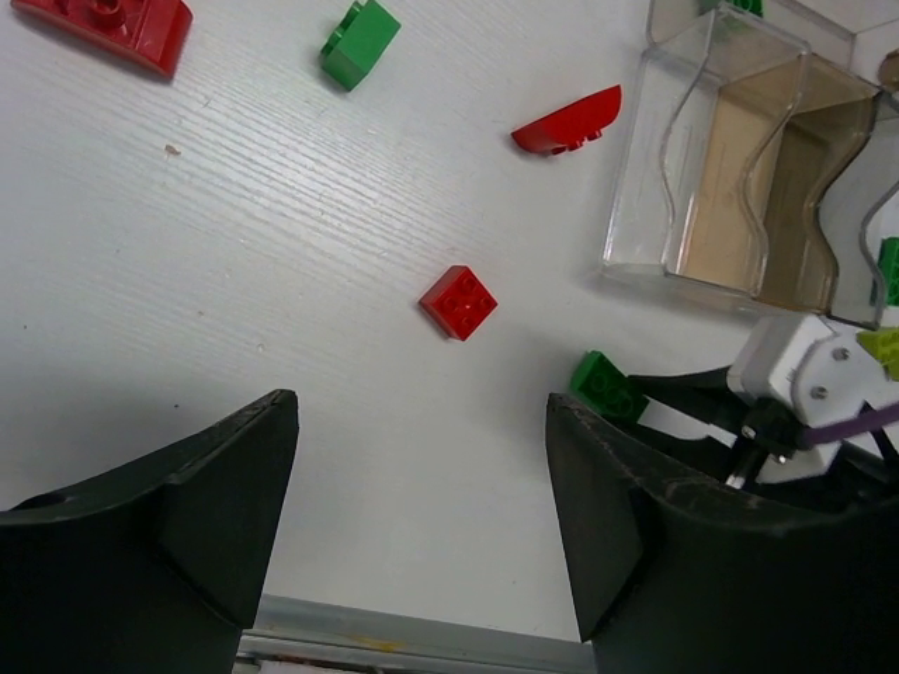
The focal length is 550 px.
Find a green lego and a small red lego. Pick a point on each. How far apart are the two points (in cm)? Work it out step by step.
Green lego: at (357, 42), depth ≈ 26.2 cm
Small red lego: at (457, 302), depth ≈ 31.6 cm
Gap across the image ≈ 13.1 cm
Depth gap = 31.6 - 26.2 = 5.4 cm
Straight-line distance = sqrt(gap across the image^2 + depth gap^2) = sqrt(13.1^2 + 5.4^2) = 14.2 cm
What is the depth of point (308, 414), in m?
0.310
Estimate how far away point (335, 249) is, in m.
0.303
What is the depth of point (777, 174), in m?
0.430
